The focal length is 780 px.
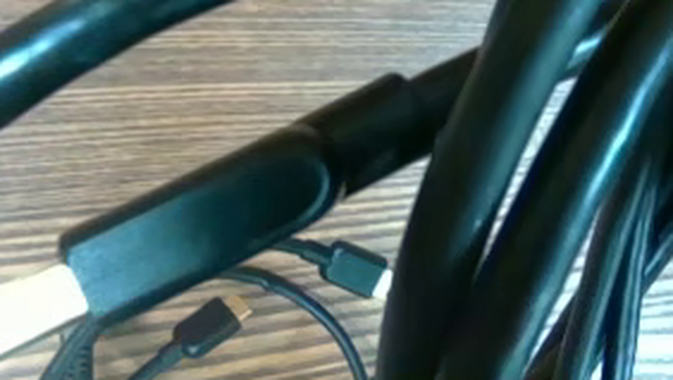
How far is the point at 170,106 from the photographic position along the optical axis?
30.3 centimetres

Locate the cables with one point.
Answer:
[604, 82]

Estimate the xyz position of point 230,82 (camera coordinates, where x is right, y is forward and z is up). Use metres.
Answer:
(-0.041, 0.309, 0.043)

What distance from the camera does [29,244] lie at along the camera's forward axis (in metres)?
0.294

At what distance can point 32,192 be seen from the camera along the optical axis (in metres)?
0.292

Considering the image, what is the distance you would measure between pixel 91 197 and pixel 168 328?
60 mm

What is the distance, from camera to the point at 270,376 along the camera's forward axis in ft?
1.095

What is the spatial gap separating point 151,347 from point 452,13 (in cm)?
18.7

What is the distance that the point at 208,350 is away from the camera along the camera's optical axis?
1.030 feet

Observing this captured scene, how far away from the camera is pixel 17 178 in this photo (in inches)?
11.40

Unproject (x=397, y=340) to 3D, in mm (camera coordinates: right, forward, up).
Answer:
(6, 69, -13)

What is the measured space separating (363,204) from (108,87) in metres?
0.114

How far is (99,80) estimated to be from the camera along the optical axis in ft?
0.961

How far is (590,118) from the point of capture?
0.062 metres
